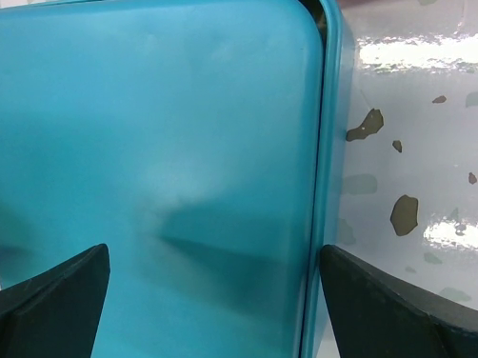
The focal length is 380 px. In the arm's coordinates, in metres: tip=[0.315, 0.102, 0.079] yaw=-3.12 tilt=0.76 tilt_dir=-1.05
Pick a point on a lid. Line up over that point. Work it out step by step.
Lid: at (143, 125)
Going straight down, the gripper lands at: (214, 253)
Gap right in the image ~ -0.029 m
Gap up in the image ~ 0.051 m
Image right, in the arm's axes = (cos(yaw), sin(yaw)) = (cos(-3.12), sin(-3.12)) = (-1.000, -0.022)
Image up, in the arm's axes = (-sin(yaw), cos(yaw)) = (0.022, -1.000)
Move = gap right * image right + gap up * image up = -0.029 * (-1.000, -0.022) + 0.051 * (0.022, -1.000) = (0.030, -0.050) m
Target = tip + move = (0.315, 0.102) + (0.030, -0.050) = (0.345, 0.052) m
Length of the move = sqrt(0.030**2 + (-0.050)**2) = 0.058 m
Lined up before moving (within 0.02 m)? 0.058 >= 0.02, so no
